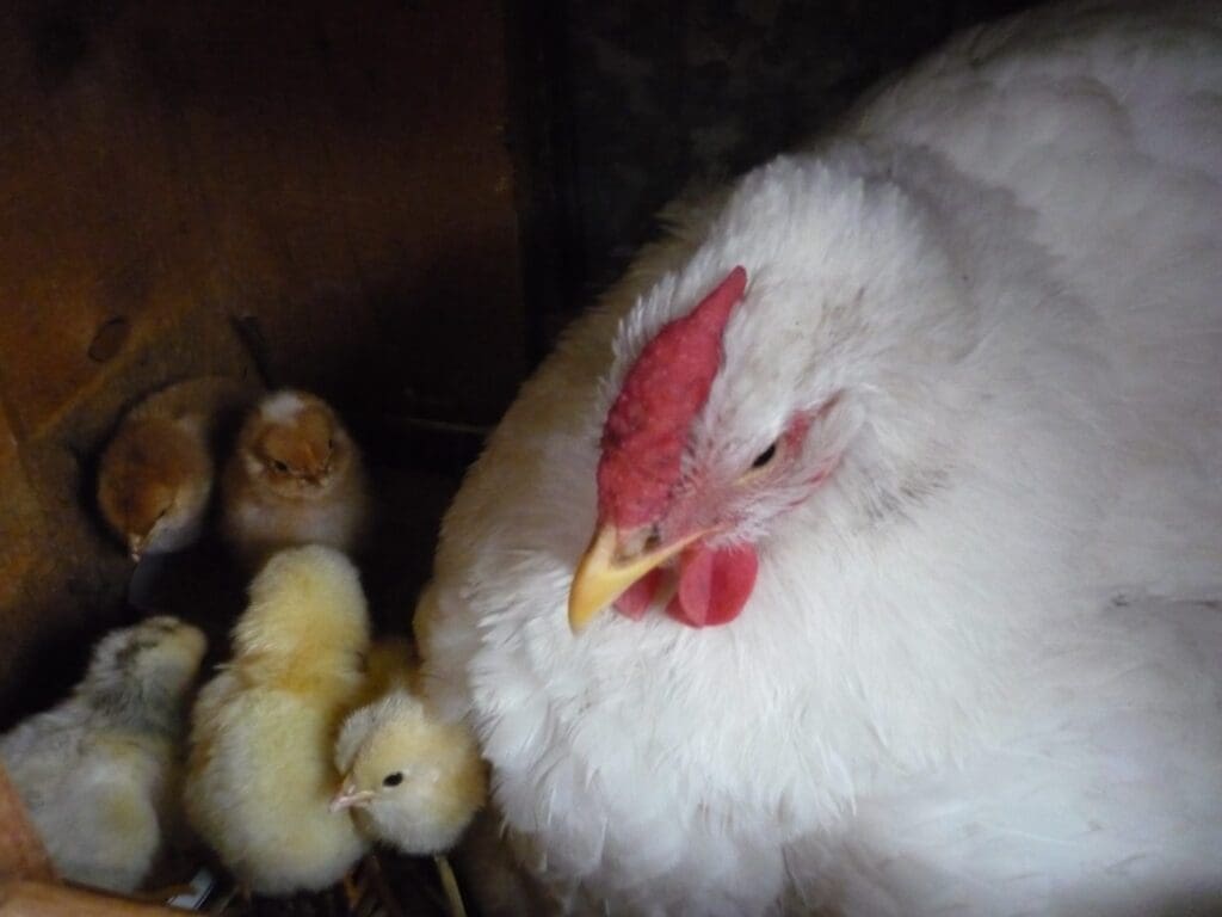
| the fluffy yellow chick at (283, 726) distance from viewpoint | 39.9 centimetres |
